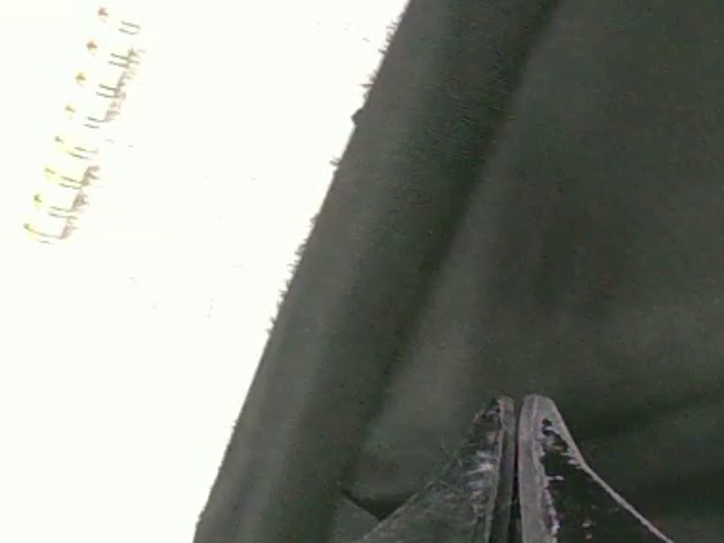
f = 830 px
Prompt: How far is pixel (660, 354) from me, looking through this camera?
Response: 15.7 centimeters.

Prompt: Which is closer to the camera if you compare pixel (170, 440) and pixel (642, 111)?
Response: Pixel (642, 111).

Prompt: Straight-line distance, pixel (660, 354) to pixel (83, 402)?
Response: 27.4 centimeters.

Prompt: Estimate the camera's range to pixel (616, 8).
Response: 15.2 centimeters.

